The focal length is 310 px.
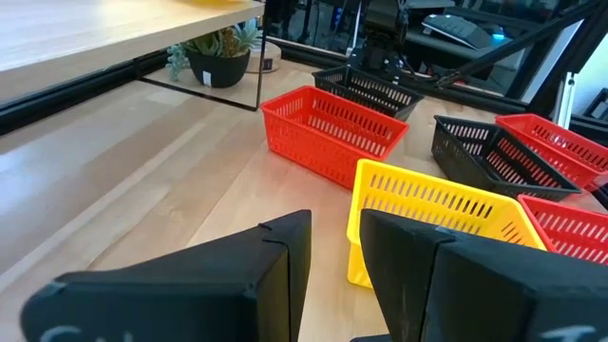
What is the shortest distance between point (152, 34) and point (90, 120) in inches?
9.37

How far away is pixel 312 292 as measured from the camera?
235 mm

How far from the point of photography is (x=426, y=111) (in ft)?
2.054

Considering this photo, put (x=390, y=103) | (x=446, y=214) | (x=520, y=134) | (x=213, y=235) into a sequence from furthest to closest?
(x=390, y=103) > (x=520, y=134) > (x=446, y=214) > (x=213, y=235)

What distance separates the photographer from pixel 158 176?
31.4cm

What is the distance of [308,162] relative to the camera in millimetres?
368

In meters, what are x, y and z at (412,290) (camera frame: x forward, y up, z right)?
(0.071, -0.027, 0.024)

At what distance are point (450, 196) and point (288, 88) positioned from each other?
393 millimetres

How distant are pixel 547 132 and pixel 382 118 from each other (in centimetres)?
32.7

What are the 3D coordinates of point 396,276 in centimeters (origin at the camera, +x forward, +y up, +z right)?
(7.9, -2.6, 2.3)

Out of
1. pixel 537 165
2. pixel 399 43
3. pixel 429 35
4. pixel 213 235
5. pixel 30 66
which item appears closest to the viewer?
pixel 30 66

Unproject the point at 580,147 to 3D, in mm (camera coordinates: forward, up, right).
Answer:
(476, 42, 429)

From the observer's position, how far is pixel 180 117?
0.427m

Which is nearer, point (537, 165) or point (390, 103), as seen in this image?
point (537, 165)

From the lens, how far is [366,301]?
9.35 inches

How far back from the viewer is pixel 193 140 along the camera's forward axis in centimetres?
38.6

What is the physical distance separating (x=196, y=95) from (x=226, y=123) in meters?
0.106

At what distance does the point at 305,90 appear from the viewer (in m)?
0.437

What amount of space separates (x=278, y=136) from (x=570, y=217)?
1.023 feet

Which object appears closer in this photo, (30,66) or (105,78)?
(30,66)

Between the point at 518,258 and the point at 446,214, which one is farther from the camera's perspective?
the point at 446,214

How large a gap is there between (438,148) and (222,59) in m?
0.358

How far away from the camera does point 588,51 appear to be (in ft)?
1.972
